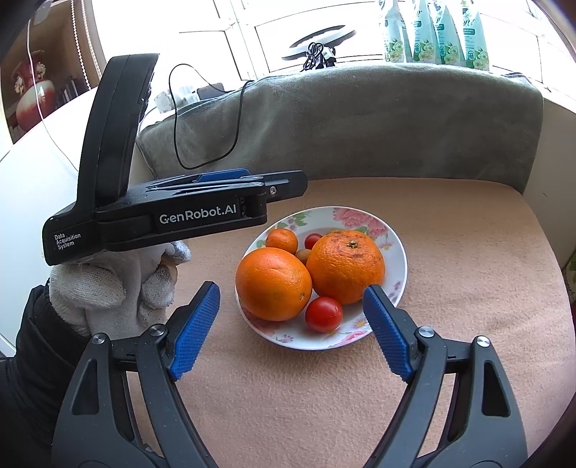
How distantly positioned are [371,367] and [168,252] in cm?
18.2

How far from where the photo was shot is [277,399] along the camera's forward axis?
15.0cm

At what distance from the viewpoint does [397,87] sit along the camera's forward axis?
221 mm

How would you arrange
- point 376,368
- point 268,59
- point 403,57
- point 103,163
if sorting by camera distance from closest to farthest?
1. point 103,163
2. point 376,368
3. point 403,57
4. point 268,59

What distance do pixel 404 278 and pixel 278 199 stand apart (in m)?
0.13

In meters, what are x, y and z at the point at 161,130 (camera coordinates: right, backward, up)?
(-0.289, -0.406, 0.217)

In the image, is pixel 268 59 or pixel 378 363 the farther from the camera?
pixel 268 59

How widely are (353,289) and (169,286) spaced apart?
0.14 metres

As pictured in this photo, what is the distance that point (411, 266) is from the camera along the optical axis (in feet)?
0.70

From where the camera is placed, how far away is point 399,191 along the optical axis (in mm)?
299

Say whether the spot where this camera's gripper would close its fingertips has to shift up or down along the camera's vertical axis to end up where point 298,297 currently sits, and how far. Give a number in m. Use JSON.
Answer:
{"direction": "down", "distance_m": 0.019}

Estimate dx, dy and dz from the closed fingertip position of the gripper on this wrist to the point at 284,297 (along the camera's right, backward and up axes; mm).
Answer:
(-5, -38, -18)

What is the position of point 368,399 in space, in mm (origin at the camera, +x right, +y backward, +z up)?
(64, -131, -140)

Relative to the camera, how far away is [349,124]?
0.913 feet

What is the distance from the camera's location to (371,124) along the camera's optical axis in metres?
0.27

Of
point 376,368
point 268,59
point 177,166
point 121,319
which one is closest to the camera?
point 121,319

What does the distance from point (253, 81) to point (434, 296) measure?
0.40m

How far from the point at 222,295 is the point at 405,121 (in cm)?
33.6

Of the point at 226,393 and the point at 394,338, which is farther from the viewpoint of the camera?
the point at 226,393

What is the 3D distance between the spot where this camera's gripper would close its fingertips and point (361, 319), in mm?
88

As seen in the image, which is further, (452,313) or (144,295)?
(452,313)

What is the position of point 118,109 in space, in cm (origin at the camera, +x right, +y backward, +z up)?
(-7.9, -6.9, 5.5)

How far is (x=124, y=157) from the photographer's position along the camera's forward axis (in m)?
0.08

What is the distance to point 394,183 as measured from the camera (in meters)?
0.31

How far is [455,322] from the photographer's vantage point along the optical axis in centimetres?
15.1

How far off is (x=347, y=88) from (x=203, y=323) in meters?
0.30

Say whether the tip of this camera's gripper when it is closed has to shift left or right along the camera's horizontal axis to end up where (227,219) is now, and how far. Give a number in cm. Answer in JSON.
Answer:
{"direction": "left", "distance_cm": 2.8}
